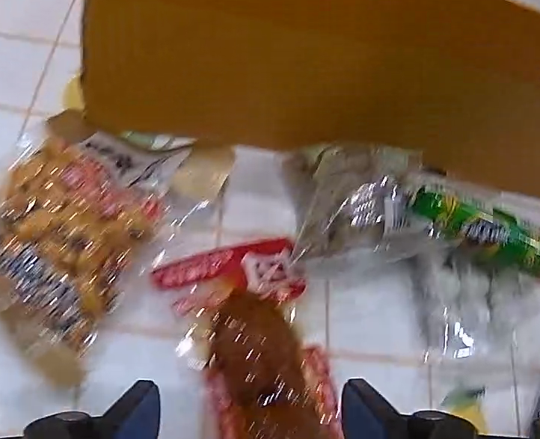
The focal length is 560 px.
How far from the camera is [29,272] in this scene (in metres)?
0.189

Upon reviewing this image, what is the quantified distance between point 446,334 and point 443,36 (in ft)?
0.411

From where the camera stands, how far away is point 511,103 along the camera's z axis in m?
0.232

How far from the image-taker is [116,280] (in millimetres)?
201

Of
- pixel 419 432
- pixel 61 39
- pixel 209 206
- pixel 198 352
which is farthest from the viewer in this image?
pixel 61 39

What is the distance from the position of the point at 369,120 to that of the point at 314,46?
0.051 meters

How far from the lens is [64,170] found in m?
0.206

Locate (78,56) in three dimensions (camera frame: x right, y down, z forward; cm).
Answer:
(-9.7, -8.5, 26.8)

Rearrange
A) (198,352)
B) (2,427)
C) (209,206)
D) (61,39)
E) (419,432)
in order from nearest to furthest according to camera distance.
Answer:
(419,432), (2,427), (198,352), (209,206), (61,39)

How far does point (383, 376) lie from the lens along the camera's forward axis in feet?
0.731

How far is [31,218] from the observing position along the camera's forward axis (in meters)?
0.195

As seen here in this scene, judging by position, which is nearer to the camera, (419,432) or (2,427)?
(419,432)

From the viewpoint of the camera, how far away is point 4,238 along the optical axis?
0.192m

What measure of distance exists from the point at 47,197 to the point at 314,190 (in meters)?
0.106

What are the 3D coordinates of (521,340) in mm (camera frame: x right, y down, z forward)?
(124, 58, 250)

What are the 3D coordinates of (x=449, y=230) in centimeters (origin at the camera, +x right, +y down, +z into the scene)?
(7.5, 0.4, 22.7)

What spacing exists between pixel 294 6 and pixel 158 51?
2.21 inches

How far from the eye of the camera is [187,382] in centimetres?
20.1

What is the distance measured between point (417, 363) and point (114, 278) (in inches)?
5.18

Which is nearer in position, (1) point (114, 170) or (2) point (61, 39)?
(1) point (114, 170)

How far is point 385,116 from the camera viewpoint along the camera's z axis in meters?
0.243

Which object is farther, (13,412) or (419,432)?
(13,412)

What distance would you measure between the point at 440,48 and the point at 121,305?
0.527 feet
